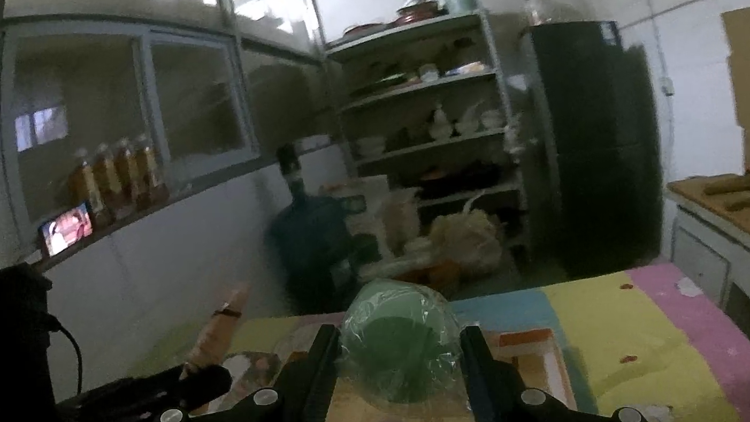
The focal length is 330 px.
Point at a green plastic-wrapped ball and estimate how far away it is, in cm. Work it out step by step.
Position in the image: (399, 353)
Edge pixels: (342, 348), (460, 348)
Span in the image = 460 - 342 = 118 px
Actual span ≈ 4.0 cm
Depth = focal length * actual span / span in the image = 330 * 4.0 / 118 = 11.2 cm
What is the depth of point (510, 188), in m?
1.855
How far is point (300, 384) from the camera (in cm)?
8.2
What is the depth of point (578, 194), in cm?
162.6
